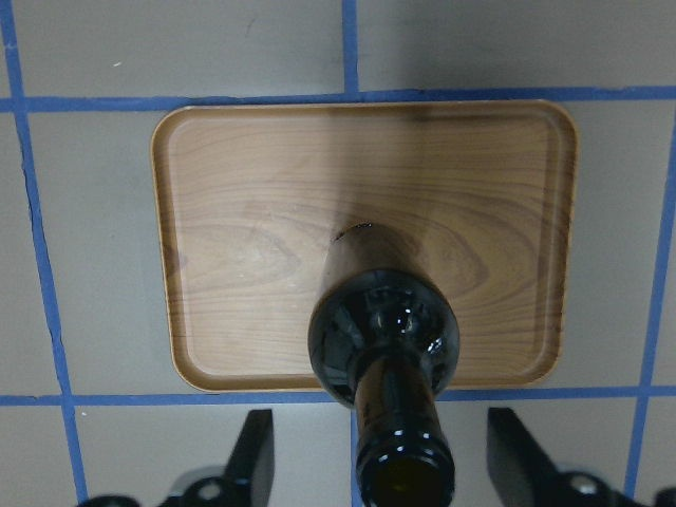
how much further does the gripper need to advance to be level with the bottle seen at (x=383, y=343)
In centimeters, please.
I'd say 4 centimeters.

